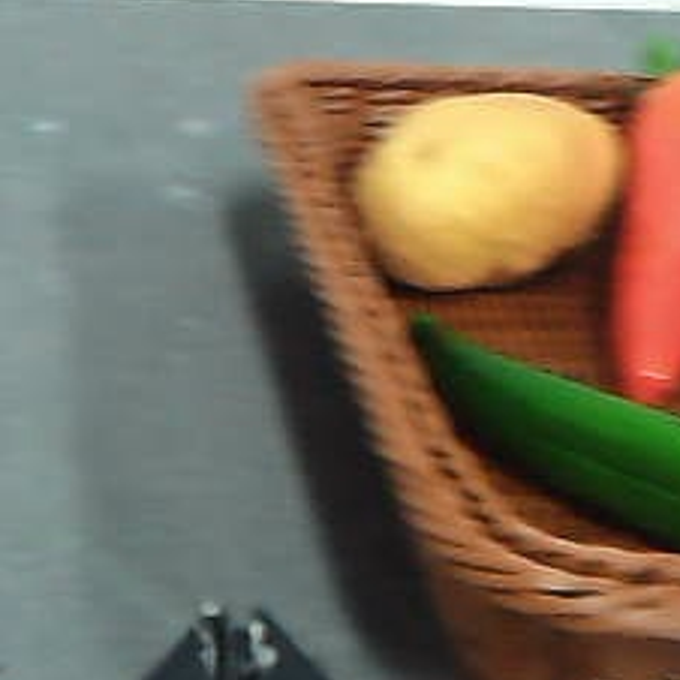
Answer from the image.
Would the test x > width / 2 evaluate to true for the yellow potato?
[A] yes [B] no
[A]
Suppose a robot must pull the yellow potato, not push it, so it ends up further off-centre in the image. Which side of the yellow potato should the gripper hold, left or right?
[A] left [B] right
[B]
